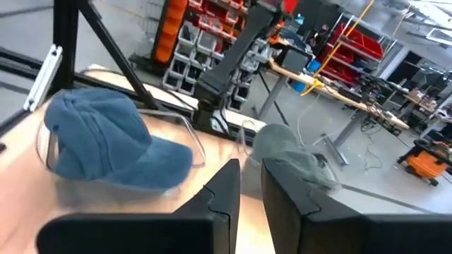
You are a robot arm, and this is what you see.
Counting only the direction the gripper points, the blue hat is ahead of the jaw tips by 188 mm.
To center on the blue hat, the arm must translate left.
